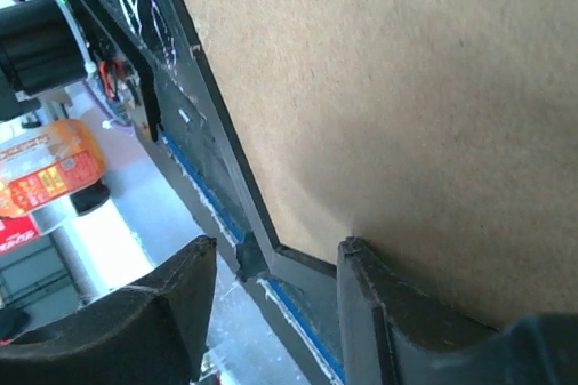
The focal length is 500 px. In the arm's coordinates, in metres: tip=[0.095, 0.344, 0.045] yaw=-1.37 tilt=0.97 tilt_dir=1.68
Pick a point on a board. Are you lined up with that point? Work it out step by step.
Board: pixel (499, 80)
Where the gripper would land if it went straight down: (326, 217)
Gap right in the picture: about 0.041 m
Gap up in the picture: about 0.073 m
Picture right, in the arm's axes = (cos(yaw), sin(yaw)) = (cos(-1.37), sin(-1.37)) = (0.199, -0.980)
Picture up, in the arm's axes = (-sin(yaw), cos(yaw)) = (0.980, 0.199)
Move = gap right * picture right + gap up * picture up = 0.041 * (0.199, -0.980) + 0.073 * (0.980, 0.199) = (0.080, -0.026) m
Goal = tip + move = (0.095, 0.344) + (0.080, -0.026) = (0.175, 0.318) m
Length of the move = sqrt(0.080^2 + (-0.026)^2) = 0.084 m
Lined up (within 0.02 m)? 0.084 >= 0.02, so no
